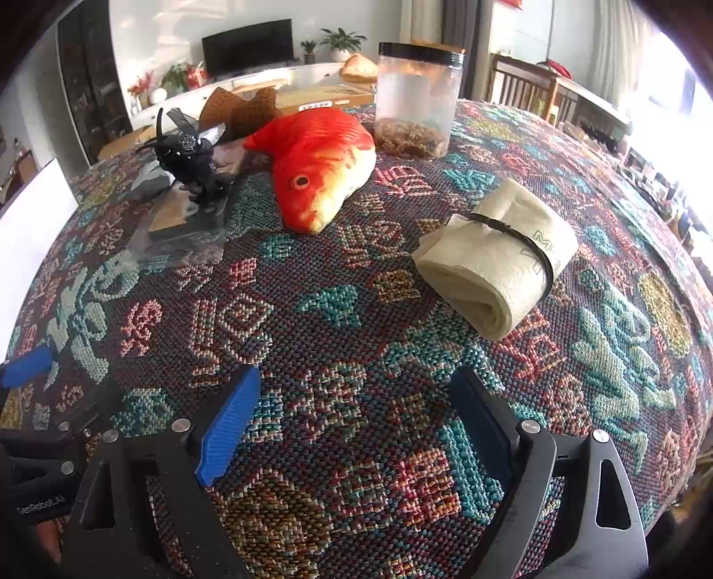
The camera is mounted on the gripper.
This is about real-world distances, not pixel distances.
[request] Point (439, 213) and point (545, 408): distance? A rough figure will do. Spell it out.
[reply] one hundred fifty millimetres
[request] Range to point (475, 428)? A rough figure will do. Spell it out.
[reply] eighty-four millimetres
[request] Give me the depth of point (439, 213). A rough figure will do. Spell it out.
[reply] one hundred ninety-two millimetres
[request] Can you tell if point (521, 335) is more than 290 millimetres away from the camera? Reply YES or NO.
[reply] NO
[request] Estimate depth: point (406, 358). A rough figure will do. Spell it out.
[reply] one hundred twenty-four millimetres
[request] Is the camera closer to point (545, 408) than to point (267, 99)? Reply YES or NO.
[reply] YES
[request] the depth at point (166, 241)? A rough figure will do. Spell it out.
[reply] one hundred seventy-seven millimetres
